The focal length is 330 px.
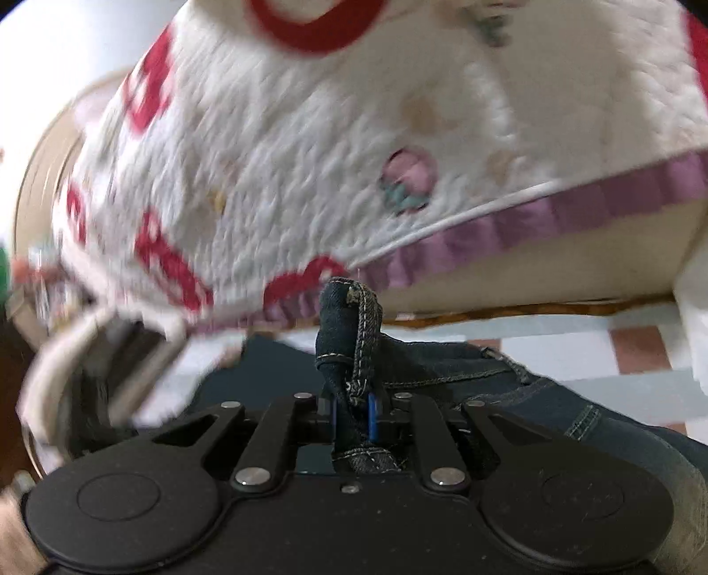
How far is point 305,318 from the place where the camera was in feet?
1.736

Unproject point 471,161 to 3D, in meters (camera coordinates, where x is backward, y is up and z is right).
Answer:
(-0.283, 0.139, 0.117)

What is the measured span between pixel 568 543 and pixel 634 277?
39.4 centimetres

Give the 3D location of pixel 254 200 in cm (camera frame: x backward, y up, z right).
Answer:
(-42.2, 14.3, -13.0)

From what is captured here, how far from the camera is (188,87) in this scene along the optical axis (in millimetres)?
343

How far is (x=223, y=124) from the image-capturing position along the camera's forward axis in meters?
0.360

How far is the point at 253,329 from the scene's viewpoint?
567 millimetres

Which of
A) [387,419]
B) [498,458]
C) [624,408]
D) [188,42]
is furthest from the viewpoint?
[188,42]

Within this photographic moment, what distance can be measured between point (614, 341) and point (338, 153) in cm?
36.5

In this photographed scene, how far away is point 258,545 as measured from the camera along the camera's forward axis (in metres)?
0.040

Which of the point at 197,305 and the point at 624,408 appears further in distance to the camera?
the point at 197,305

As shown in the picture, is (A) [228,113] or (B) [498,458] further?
(A) [228,113]

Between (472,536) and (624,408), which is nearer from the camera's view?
(472,536)

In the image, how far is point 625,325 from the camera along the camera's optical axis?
0.889 ft

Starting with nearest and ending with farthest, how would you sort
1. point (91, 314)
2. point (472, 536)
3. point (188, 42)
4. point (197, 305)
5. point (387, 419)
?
point (472, 536), point (387, 419), point (188, 42), point (91, 314), point (197, 305)

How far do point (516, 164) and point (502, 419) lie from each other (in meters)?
0.267

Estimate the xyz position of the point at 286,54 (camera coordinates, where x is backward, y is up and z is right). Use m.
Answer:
(-0.278, 0.272, -0.069)

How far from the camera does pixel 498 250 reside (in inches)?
12.61

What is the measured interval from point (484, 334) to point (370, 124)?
26.4 cm

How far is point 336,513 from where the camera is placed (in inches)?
1.91

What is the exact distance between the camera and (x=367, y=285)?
0.439 m

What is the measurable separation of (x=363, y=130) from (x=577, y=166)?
0.217m

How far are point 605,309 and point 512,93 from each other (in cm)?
25.7
